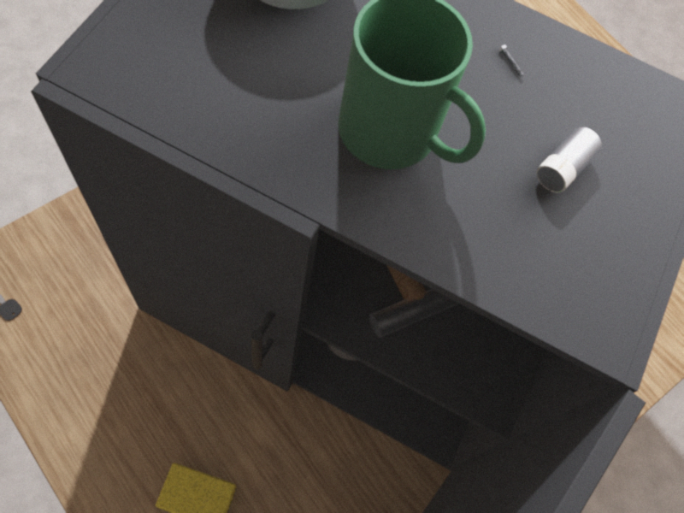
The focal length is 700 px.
Q1. What's the camera's distance to the key at (9, 309)? No need to be exact.
A1. The key at (9, 309) sits 97 centimeters from the camera.

Q2. Which is closer: the sponge at (194, 492), the mug at (402, 109)?
A2. Of the sponge at (194, 492) and the mug at (402, 109), nearest the camera position is the mug.

Q3. Looking at this photo, what's the depth of the battery at (569, 160)? No need to be exact.
A3. The distance between the lens and the battery at (569, 160) is 52 centimeters.

